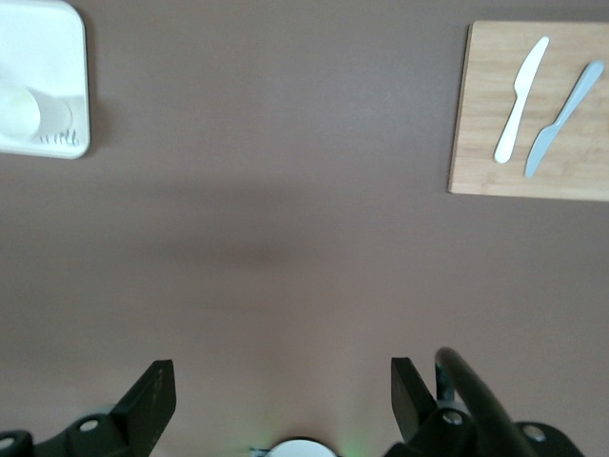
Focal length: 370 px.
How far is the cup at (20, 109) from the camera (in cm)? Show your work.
Physical span ≈ 7.1 cm
Endpoints: (20, 86), (20, 138)
Span in the image = 138 - 86 = 52 px
Distance from the camera = focal length * physical span / span in the image = 370 * 7.1 / 52 = 50.5 cm
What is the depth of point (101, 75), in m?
0.554
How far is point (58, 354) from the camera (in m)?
0.675
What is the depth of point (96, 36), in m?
0.542
